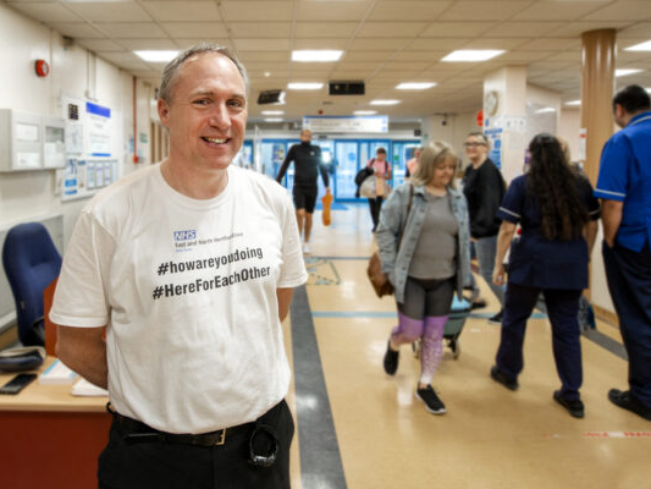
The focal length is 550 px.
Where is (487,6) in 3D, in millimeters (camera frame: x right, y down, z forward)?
(1442, -2107, 4852)

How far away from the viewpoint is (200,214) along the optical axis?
120 cm

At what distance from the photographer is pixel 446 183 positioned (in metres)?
2.98

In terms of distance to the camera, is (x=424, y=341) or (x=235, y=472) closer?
(x=235, y=472)

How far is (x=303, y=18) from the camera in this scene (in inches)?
211

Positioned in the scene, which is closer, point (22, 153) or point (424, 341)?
point (424, 341)

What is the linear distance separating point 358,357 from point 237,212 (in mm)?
2748

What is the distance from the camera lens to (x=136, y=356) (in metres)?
1.15

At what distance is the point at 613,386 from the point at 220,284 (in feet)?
9.94

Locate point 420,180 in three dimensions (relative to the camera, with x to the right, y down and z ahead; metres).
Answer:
(0.51, -0.34, 2.93)

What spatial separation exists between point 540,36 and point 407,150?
536 inches

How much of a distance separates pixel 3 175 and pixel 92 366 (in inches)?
165

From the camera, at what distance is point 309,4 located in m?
4.88

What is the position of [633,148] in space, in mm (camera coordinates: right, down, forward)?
(1605, -500, 2831)

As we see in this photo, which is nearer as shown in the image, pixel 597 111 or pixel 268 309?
pixel 268 309

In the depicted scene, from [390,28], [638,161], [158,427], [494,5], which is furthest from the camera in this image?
[390,28]

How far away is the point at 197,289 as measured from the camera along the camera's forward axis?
1154 mm

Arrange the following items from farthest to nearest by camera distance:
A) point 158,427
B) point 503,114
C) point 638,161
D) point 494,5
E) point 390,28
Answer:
point 503,114 > point 390,28 > point 494,5 > point 638,161 > point 158,427

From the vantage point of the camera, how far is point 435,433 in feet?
9.08

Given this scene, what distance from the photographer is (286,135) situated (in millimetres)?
19499

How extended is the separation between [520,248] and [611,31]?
396 centimetres

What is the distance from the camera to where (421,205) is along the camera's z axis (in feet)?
9.52

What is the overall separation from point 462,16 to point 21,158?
4.17m
